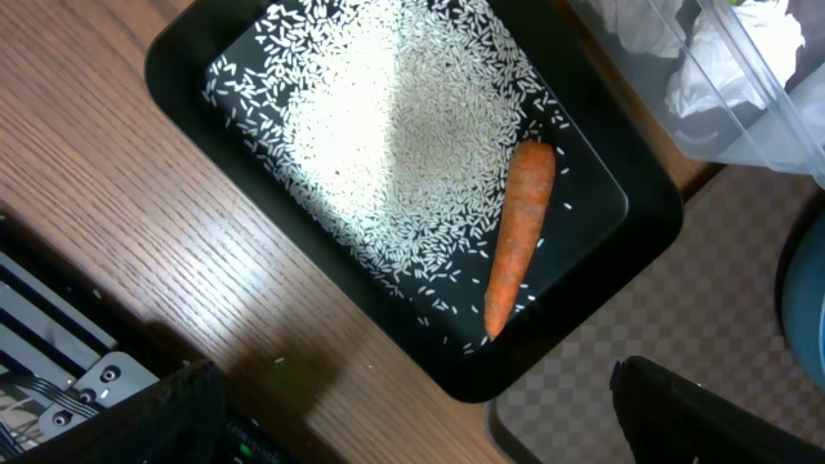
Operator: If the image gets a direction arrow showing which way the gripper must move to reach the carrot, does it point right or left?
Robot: right
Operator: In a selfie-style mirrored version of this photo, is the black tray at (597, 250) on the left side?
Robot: yes
